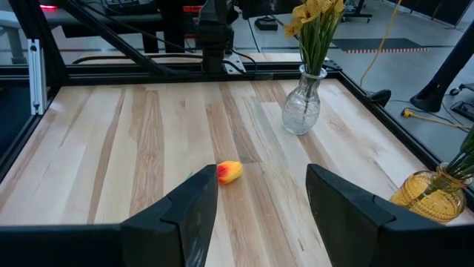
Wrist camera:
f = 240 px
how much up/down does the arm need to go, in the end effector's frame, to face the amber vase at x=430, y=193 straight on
down: 90 mm
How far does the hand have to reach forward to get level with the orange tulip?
246 mm
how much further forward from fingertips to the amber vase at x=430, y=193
115 mm
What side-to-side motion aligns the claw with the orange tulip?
left: 29 mm
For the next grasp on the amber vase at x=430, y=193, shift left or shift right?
right
